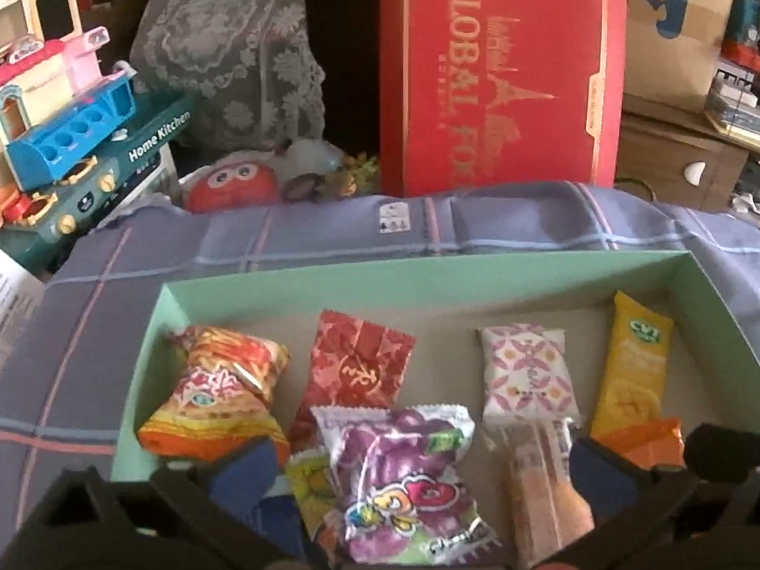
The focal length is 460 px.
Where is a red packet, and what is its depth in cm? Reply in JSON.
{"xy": [358, 365], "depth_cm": 26.1}
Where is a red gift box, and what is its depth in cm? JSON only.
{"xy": [503, 63], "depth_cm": 52.4}
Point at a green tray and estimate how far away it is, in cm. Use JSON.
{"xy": [725, 328], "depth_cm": 26.7}
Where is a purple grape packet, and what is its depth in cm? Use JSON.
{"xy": [404, 482], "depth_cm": 21.0}
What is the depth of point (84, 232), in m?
0.578
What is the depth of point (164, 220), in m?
0.409
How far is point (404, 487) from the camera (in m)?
0.209
